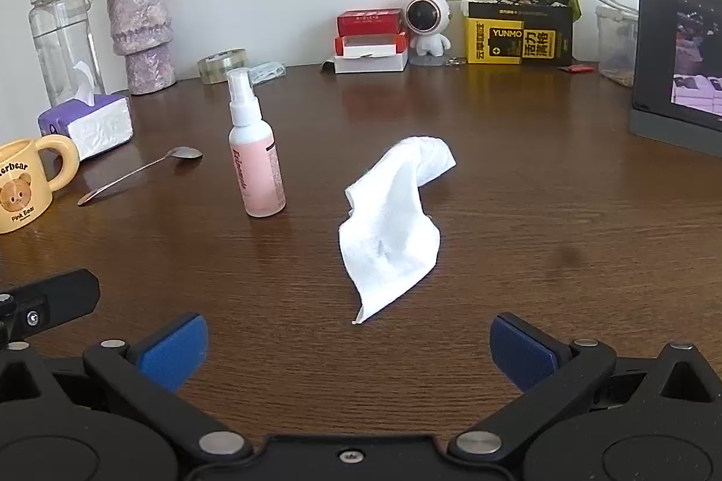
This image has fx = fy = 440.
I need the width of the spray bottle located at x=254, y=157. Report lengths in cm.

It measures about 3.6 centimetres.

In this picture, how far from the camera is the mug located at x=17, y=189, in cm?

It's 36.3 centimetres away.

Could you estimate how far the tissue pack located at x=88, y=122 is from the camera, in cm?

Close to 49.0 centimetres.

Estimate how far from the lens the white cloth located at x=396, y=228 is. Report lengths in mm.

271 millimetres.

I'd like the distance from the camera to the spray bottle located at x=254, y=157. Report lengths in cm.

I'd say 31.8 centimetres.

